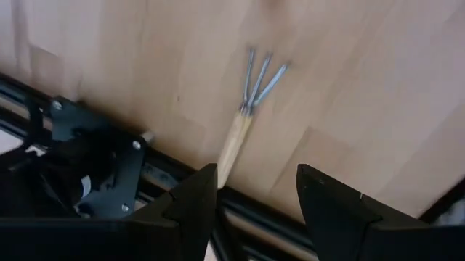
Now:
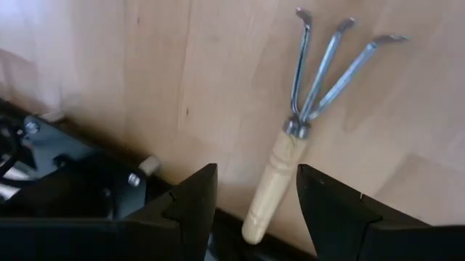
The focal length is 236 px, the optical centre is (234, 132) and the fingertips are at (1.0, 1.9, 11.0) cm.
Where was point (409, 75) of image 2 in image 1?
[304, 82]
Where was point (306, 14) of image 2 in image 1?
[252, 45]
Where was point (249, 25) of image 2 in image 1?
[221, 47]
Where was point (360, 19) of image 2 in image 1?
[280, 50]
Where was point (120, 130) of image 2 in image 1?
[126, 109]
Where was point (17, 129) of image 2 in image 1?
[40, 107]
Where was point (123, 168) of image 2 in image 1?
[128, 137]
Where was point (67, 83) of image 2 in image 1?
[87, 74]
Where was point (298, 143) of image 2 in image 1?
[246, 120]
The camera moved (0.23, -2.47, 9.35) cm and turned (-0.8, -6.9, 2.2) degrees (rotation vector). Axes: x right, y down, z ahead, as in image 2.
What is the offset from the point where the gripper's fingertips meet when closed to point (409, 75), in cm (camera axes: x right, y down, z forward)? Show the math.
In image 1: (304, 82)
Lens distortion: small
Without the rotation = (304, 82) rotated by (0.8, 6.9, -2.2) degrees = (334, 73)
Disparity in x = 334 − 409 = -75 px
Pixels from centre = 334 − 234 = 100 px
Depth = (focal length × move right − pixels from centre × move ahead) / disparity = (236 × 0.23 − 100 × 9.35) / (-75) = (54.28 − 935) / (-75) = -880.72 / (-75) = 11.7 cm
Right of the camera = (x − centre x) × depth / focal length = (409 − 234) × 11.7 / 236 = 8.7 cm
Down from the camera = (y − centre y) × depth / focal length = (75 − 132) × 11.7 / 236 = -2.8 cm
From the fingertips = (right, down, depth) − fingertips = (8.7, -2.8, 11.7) − (1.0, 1.9, 11.0) = (7.7, -4.7, 0.7) cm
Between the fingers? no
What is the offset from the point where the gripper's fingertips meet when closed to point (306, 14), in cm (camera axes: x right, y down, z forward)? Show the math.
In image 1: (252, 45)
Lens distortion: small
Without the rotation = (252, 45) rotated by (0.8, 6.9, -2.2) degrees = (278, 39)
Disparity in x = 278 − 306 = -28 px
Pixels from centre = 278 − 234 = 44 px
Depth = (focal length × move right − pixels from centre × move ahead) / disparity = (236 × 0.23 − 44 × 9.35) / (-28) = (54.28 − 411.4) / (-28) = -357.12 / (-28) = 12.8 cm
Right of the camera = (x − centre x) × depth / focal length = (306 − 234) × 12.8 / 236 = 3.9 cm
Down from the camera = (y − centre y) × depth / focal length = (14 − 132) × 12.8 / 236 = -6.4 cm
From the fingertips = (right, down, depth) − fingertips = (3.9, -6.4, 12.8) − (1.0, 1.9, 11.0) = (2.9, -8.3, 1.8) cm
Between the fingers? no
